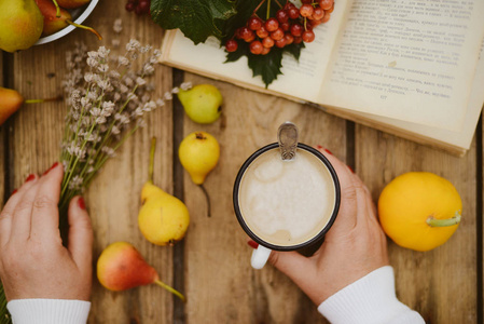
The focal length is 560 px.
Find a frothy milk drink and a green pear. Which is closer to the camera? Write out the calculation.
Frothy milk drink: at (287, 198), depth: about 48.1 cm
Green pear: at (202, 103), depth: about 53.5 cm
Comparison: 48.1 < 53.5
Answer: frothy milk drink
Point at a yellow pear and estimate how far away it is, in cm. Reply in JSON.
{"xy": [161, 213], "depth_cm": 52.4}
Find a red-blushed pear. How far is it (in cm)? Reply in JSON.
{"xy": [127, 269], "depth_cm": 53.3}
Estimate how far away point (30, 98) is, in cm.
56.9
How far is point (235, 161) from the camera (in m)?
0.561
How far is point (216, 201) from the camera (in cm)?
56.2
